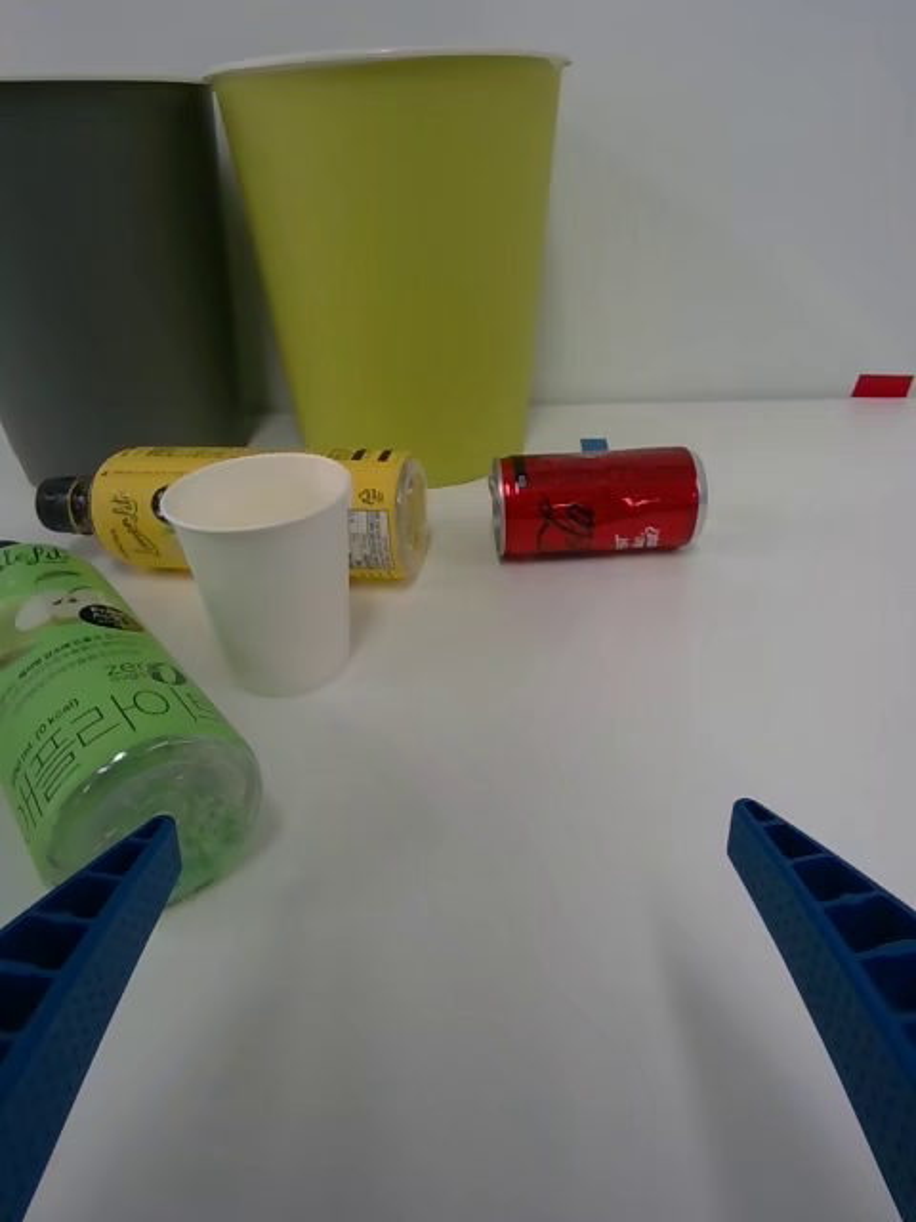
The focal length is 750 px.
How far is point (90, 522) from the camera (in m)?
0.388
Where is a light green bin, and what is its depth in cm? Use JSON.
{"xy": [392, 249], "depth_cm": 40.0}
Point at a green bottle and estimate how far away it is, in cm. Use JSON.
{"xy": [100, 722], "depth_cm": 20.1}
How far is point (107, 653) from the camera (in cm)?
22.9
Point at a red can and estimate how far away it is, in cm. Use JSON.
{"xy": [598, 503], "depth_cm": 37.2}
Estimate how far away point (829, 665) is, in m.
0.312
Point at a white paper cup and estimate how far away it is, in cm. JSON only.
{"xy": [268, 569], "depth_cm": 26.7}
